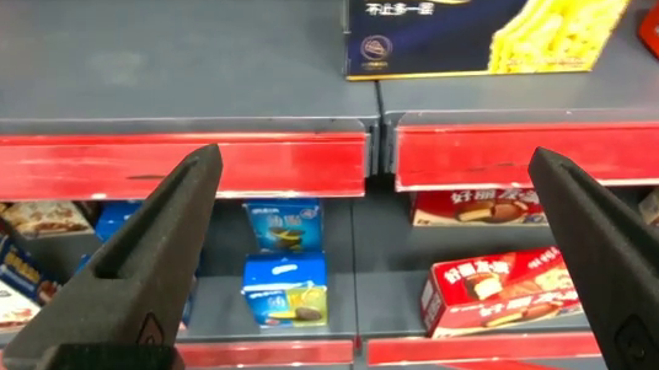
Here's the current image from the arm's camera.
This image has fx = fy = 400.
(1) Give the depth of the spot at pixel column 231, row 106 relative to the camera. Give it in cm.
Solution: Maybe 24.0 centimetres.
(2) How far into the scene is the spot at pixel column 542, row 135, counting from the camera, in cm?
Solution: 22.6 centimetres.
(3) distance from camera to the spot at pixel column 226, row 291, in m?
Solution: Around 0.599 metres.
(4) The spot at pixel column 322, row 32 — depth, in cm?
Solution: Depth: 28.6 centimetres.
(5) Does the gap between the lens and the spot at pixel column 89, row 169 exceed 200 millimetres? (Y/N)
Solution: Y
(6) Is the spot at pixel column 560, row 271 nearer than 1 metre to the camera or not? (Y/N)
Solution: Y
